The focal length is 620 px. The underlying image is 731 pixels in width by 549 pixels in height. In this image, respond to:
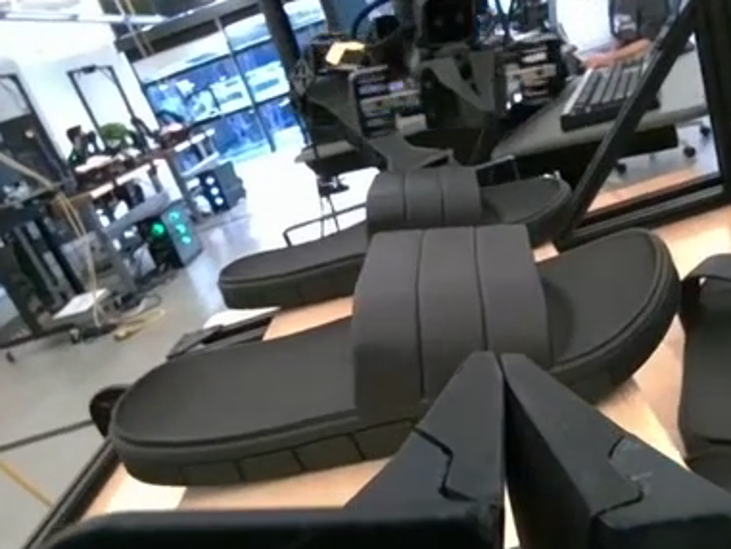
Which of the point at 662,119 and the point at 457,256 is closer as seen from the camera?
the point at 457,256

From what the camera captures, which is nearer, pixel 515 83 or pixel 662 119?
pixel 515 83

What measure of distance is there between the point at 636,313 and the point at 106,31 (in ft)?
18.745

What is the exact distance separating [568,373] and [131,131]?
5.278m

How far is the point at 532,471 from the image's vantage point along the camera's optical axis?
79 millimetres

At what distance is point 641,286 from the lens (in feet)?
0.769

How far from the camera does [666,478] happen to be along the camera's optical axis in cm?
6.0

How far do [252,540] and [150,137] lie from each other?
542.4 cm

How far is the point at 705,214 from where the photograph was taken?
70.3cm

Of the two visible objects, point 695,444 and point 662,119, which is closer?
point 695,444

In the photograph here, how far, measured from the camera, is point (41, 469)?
277.9 centimetres

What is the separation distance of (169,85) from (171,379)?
203.33 inches

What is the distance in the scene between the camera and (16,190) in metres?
4.285

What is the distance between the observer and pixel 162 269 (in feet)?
16.631

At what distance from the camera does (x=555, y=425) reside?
0.075 m

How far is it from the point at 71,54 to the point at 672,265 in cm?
564.5

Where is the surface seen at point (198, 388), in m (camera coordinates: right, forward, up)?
(-0.072, 0.283, -0.050)

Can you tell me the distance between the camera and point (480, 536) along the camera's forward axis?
0.119ft

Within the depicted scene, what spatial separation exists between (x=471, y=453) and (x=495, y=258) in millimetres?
186

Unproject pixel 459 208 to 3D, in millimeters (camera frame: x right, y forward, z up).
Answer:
(60, 390, 42)

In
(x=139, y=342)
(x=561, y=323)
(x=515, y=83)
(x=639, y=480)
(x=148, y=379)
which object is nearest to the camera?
(x=639, y=480)

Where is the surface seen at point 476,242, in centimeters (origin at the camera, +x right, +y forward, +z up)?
(4.9, 26.6, 1.4)

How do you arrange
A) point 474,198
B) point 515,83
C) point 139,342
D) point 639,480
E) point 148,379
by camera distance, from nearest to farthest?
point 639,480 → point 148,379 → point 474,198 → point 515,83 → point 139,342
